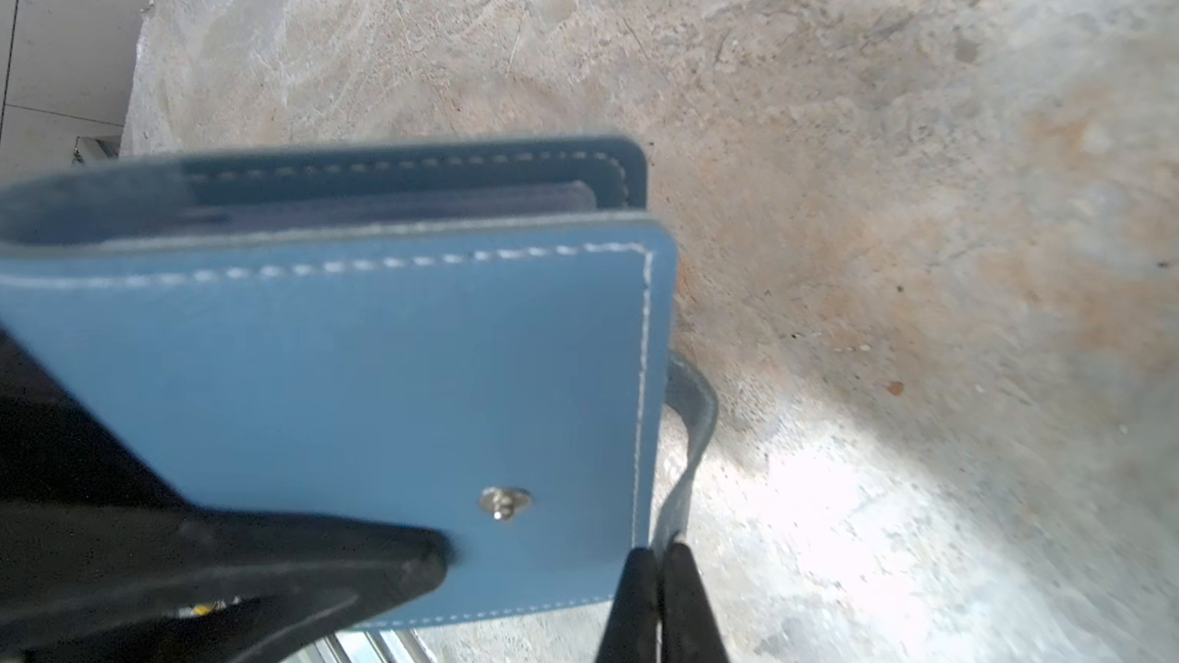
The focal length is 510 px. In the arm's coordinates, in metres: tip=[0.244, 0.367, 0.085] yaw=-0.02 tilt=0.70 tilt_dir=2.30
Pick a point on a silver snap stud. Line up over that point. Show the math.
Silver snap stud: at (506, 503)
Where the gripper would land: (759, 464)
Gap right in the picture: about -0.017 m
Gap up in the picture: about 0.015 m (measured in the arm's xy plane; from this camera angle, the point appears below the landing spot)
Picture right, in the arm's axes = (cos(yaw), sin(yaw)) = (cos(-0.02), sin(-0.02)) = (1.000, -0.020)
Picture up, in the arm's axes = (-sin(yaw), cos(yaw)) = (0.020, 1.000)
Move = gap right * picture right + gap up * picture up = -0.017 * (1.000, -0.020) + 0.015 * (0.020, 1.000) = (-0.017, 0.015) m
New position = tip + move = (0.244, 0.367) + (-0.017, 0.015) = (0.227, 0.382) m
Distance to move = sqrt((-0.017)^2 + 0.015^2) = 0.023 m
Lined up to begin with (within 0.02 m)? 0.023 >= 0.02, so no
